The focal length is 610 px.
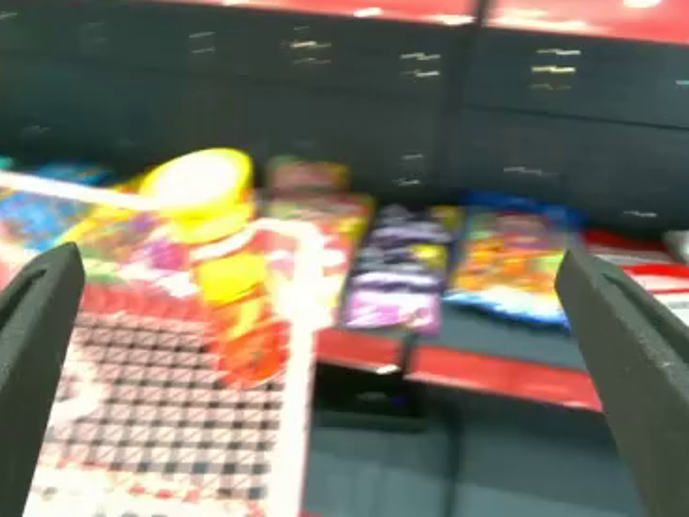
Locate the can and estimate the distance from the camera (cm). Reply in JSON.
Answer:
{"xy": [223, 285], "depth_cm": 48.6}

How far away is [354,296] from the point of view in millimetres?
776

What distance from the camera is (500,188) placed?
0.937 m

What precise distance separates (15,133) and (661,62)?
967mm

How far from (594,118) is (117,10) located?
0.665 m

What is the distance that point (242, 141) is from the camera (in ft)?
3.102

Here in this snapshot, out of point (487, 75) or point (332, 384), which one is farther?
point (332, 384)

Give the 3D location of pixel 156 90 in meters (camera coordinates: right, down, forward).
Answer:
(-0.286, -0.253, 0.914)

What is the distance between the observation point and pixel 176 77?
2.941 ft

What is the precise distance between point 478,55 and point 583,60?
12.7cm

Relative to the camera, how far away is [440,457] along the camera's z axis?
1.082 m

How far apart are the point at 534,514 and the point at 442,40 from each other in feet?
2.500

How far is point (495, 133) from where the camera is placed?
885mm

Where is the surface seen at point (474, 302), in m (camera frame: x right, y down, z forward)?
(0.159, 0.057, 0.765)

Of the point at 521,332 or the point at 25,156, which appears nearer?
the point at 521,332

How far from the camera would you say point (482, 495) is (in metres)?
1.038

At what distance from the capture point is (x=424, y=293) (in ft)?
2.577

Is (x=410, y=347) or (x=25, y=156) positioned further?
(x=25, y=156)

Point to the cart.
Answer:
(148, 435)
